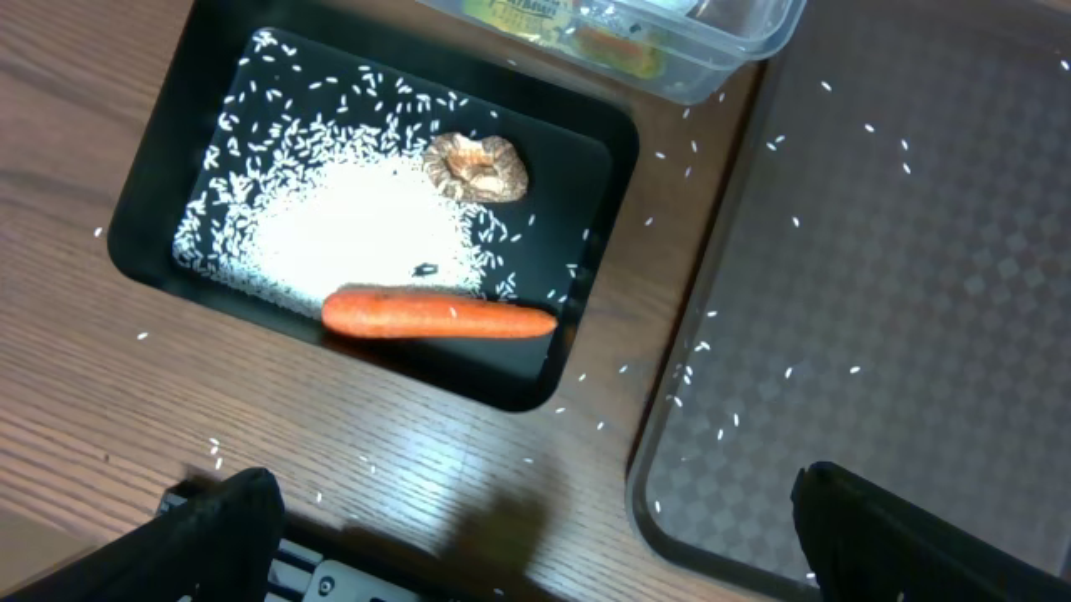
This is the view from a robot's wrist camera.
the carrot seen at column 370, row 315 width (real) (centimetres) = 2.5
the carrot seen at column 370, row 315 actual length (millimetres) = 137
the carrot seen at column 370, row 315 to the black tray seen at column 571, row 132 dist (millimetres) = 170
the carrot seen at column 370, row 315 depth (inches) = 12.5
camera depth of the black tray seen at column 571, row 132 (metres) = 0.349
